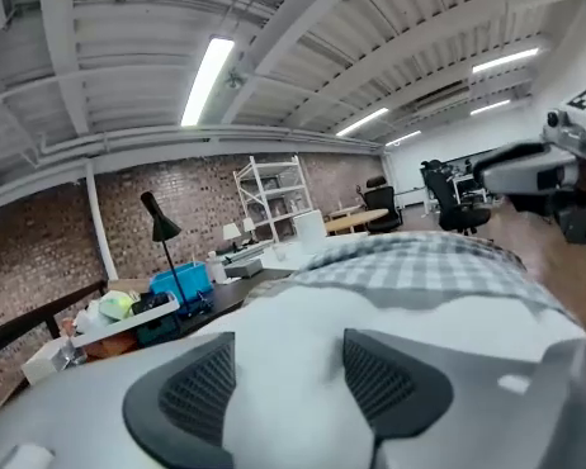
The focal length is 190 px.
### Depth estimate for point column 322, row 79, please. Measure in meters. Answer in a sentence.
The estimated depth of point column 322, row 79 from the camera is 2.542 meters.

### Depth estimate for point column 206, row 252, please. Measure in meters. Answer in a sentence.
The estimated depth of point column 206, row 252 from the camera is 2.658 meters.

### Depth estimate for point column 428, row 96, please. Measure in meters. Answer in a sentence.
The estimated depth of point column 428, row 96 from the camera is 3.410 meters.

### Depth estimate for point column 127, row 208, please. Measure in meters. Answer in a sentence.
The estimated depth of point column 127, row 208 from the camera is 2.023 meters.

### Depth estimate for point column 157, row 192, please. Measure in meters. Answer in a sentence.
The estimated depth of point column 157, row 192 from the camera is 2.299 meters.

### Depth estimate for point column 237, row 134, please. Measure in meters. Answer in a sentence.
The estimated depth of point column 237, row 134 from the camera is 2.931 meters.

